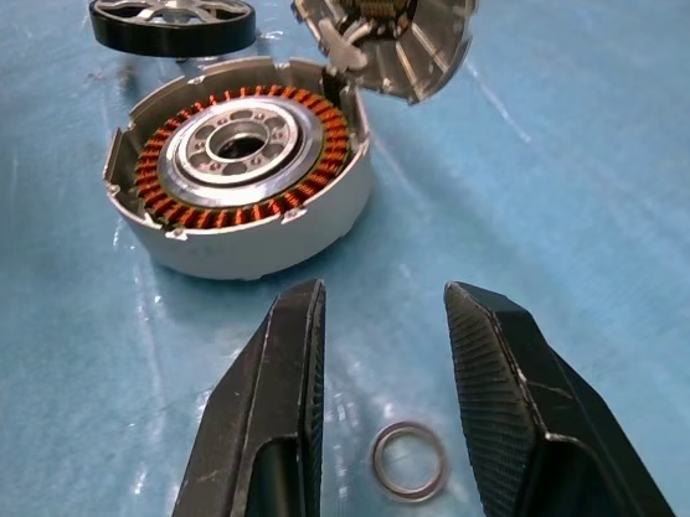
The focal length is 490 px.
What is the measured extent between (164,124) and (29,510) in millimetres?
138

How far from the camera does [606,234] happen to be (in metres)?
0.184

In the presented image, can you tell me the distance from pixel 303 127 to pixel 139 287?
0.088 meters

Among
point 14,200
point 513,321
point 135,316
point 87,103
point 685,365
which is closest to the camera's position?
point 513,321

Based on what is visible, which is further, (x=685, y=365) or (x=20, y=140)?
(x=20, y=140)

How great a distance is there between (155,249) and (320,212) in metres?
0.058

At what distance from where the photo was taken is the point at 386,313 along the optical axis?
16.9 centimetres

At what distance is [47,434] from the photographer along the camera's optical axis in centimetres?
15.4

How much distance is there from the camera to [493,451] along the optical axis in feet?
0.249

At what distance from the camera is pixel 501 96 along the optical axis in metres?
0.238

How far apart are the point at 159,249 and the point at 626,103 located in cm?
21.5

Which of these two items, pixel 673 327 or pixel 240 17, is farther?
pixel 240 17

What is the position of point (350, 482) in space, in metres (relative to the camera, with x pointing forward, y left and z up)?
(0.137, -0.002, -0.062)

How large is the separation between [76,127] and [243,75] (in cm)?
11.4

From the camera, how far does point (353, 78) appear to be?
18.1 cm

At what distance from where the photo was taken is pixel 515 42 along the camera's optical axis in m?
0.267

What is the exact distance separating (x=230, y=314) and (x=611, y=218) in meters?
0.147

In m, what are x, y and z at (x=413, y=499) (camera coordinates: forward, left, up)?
(0.133, -0.018, -0.064)

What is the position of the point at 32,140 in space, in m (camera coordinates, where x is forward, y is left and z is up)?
(0.249, 0.164, 0.062)

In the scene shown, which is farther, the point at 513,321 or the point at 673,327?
the point at 673,327

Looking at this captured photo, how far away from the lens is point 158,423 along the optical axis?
154 millimetres

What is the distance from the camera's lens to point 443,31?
136 millimetres

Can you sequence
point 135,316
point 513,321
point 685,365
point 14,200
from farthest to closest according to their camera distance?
point 14,200 > point 135,316 > point 685,365 > point 513,321
